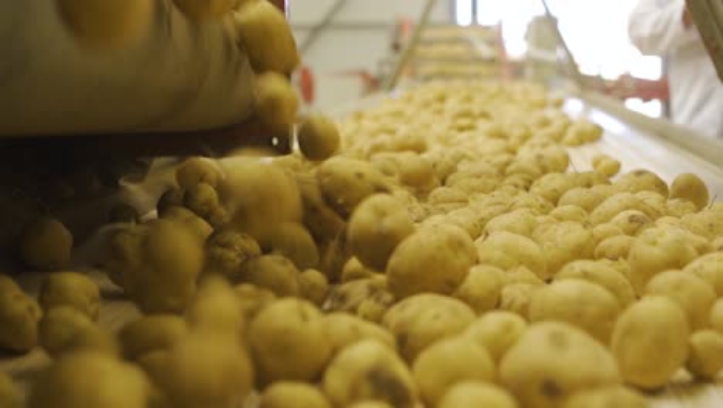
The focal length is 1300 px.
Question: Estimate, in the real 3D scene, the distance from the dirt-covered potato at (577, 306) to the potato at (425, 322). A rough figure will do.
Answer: Approx. 12 cm.

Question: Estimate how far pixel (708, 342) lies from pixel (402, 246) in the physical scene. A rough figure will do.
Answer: Approx. 27 cm.

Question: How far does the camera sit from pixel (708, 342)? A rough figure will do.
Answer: Approx. 109 cm.

